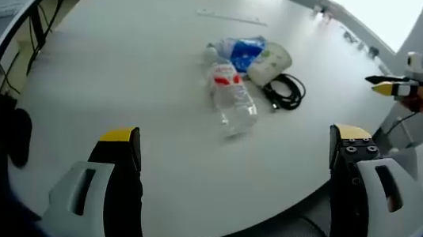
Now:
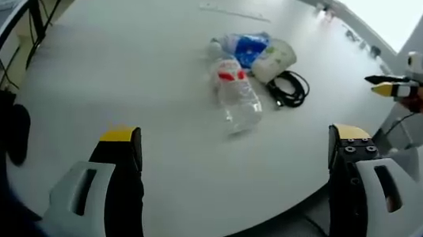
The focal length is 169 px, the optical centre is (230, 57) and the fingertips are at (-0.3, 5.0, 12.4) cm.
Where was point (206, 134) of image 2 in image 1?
[202, 137]
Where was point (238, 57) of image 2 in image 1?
[233, 61]
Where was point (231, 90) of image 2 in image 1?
[227, 94]
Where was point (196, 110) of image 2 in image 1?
[192, 114]
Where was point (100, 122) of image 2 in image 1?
[99, 125]
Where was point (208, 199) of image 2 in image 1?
[206, 200]
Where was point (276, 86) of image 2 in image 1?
[272, 89]
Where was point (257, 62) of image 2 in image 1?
[252, 66]
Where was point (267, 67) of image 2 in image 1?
[262, 71]
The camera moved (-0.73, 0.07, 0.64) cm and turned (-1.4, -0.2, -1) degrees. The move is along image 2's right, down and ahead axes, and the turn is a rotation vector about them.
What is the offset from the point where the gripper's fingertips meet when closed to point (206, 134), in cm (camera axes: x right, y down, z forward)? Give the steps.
Match in image 1: (202, 137)
Lens distortion: small
Corrected for the turn = (202, 137) rotated by (1.4, 0.2, 1) degrees = (202, 131)
Parallax in x = 202 − 206 = -4 px, too small to triangulate
Depth ≈ 23.1 cm
Right of the camera ≈ -3.6 cm
Down from the camera ≈ 11.6 cm
From the fingertips = (right, down, depth) − fingertips = (-3.6, 11.6, 23.1) − (-0.3, 5.0, 12.4) = (-3.3, 6.6, 10.7) cm
Between the fingers? no
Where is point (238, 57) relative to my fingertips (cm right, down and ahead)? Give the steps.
Match in image 1: (233, 61)
Lens distortion: small
Corrected for the turn = (233, 61) rotated by (1.4, 0.2, 1) degrees = (234, 57)
Parallax in x = 234 − 238 = -4 px, too small to triangulate
Depth ≈ 36.4 cm
Right of the camera = (x − centre x) × depth / focal length = (238 − 230) × 36.4 / 169 = 1.7 cm
Down from the camera = (y − centre y) × depth / focal length = (57 − 57) × 36.4 / 169 = 0.0 cm
From the fingertips = (right, down, depth) − fingertips = (1.7, 0.0, 36.4) − (-0.3, 5.0, 12.4) = (2.0, -5.0, 24.0) cm
Between the fingers? no
